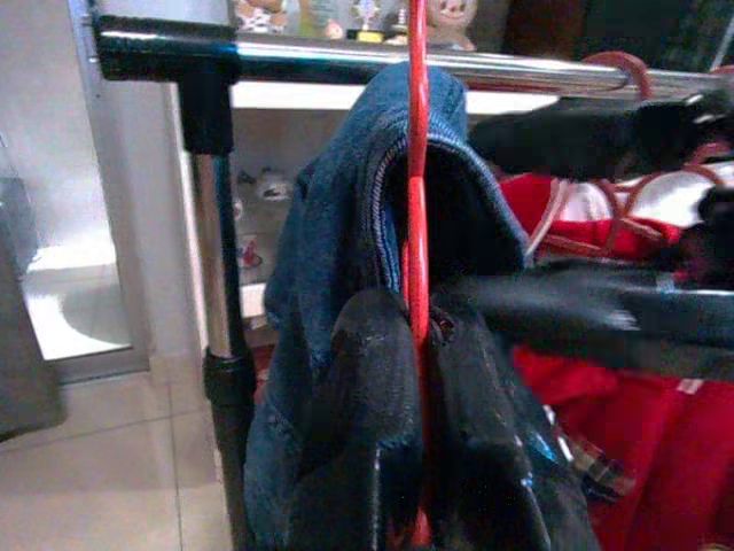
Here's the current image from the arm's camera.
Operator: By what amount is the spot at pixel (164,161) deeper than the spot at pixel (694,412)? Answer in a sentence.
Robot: The depth of the spot at pixel (164,161) minus the depth of the spot at pixel (694,412) comes out to 605 millimeters.
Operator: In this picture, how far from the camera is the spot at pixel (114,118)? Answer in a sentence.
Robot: From the lens, the spot at pixel (114,118) is about 960 millimeters away.
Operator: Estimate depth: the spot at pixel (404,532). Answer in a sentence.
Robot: The camera is separated from the spot at pixel (404,532) by 61 millimeters.
